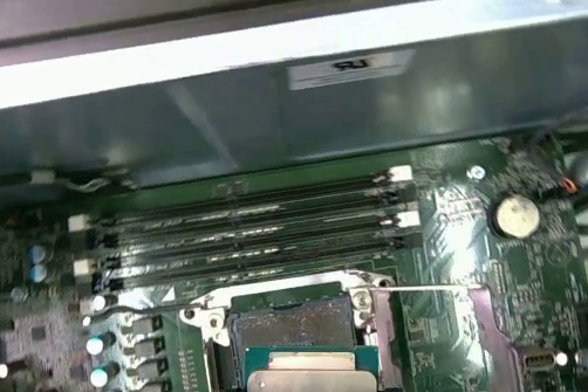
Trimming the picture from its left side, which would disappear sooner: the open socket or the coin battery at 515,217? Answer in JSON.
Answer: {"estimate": "the open socket"}
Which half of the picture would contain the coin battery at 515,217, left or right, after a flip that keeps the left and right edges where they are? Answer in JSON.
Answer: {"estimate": "right"}
